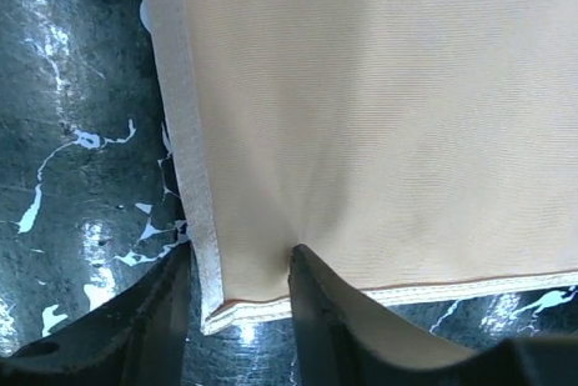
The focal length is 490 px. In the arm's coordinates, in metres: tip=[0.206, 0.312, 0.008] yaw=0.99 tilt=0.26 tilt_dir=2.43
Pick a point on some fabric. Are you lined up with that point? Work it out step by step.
Fabric: pixel (396, 69)
Going straight down, the gripper lands at: (236, 254)
Gap right in the picture ≈ 0.040 m
Gap up in the picture ≈ 0.058 m
Picture right, in the arm's axes = (cos(yaw), sin(yaw)) = (cos(0.99), sin(0.99)) = (0.549, 0.836)
Picture up, in the arm's axes = (-sin(yaw), cos(yaw)) = (-0.836, 0.549)
Move = gap right · picture right + gap up · picture up = 0.040 · (0.549, 0.836) + 0.058 · (-0.836, 0.549) = (-0.027, 0.065) m
New position = tip + move = (0.206, 0.312) + (-0.027, 0.065) = (0.179, 0.377) m
Distance to move = √((-0.027)² + 0.065²) = 0.070 m
Lined up (within 0.02 m)? 0.070 ≥ 0.02, so no
